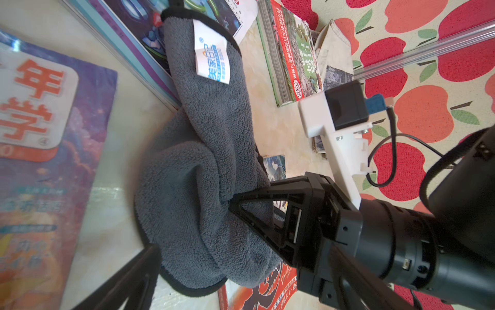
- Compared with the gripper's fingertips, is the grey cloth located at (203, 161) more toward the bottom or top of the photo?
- Top.
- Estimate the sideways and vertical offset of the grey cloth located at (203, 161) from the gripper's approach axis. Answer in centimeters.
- 3.1 centimeters left and 2.4 centimeters up.
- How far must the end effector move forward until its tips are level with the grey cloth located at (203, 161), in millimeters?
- 50 millimeters.
